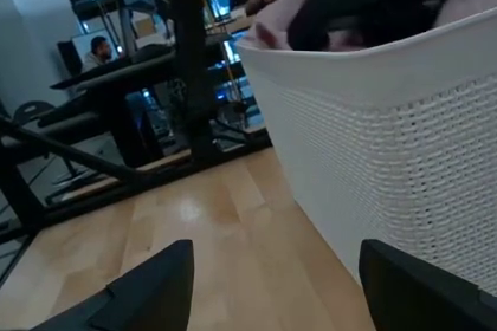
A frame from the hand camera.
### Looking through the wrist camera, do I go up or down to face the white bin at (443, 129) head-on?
Up

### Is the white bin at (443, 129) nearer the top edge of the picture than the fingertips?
Yes

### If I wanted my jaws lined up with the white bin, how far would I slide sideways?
7.9 cm right

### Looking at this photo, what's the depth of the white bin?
16.8 cm

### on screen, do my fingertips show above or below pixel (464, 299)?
Above

